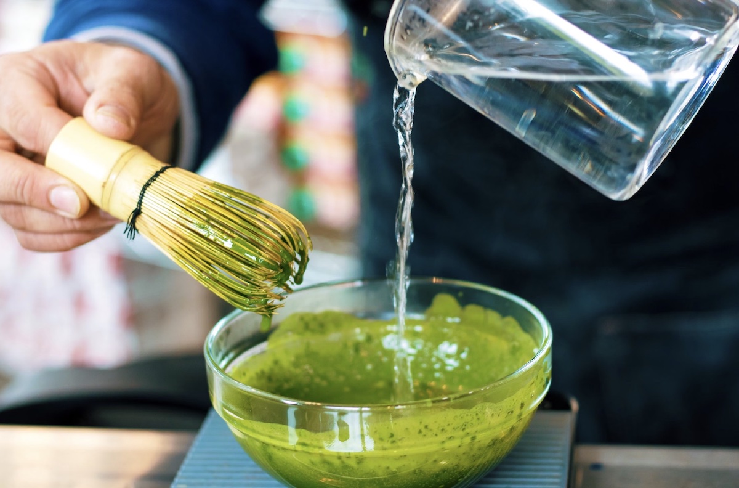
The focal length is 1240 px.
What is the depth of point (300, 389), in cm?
49.7
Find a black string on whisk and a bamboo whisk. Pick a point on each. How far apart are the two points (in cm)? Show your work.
Black string on whisk: at (137, 210), depth ≈ 47.2 cm
Bamboo whisk: at (189, 217), depth ≈ 46.1 cm
Offset across the image ≈ 2.2 cm
Depth offset = 47.2 - 46.1 = 1.1 cm
Total distance = √(offset across the image² + depth offset²) = √(2.2² + 1.1²) = 2.5 cm
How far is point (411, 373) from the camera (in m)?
0.507
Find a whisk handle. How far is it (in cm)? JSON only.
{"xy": [102, 166], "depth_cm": 47.9}
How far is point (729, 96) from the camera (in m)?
0.637
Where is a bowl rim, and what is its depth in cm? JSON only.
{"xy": [383, 406], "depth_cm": 41.8}
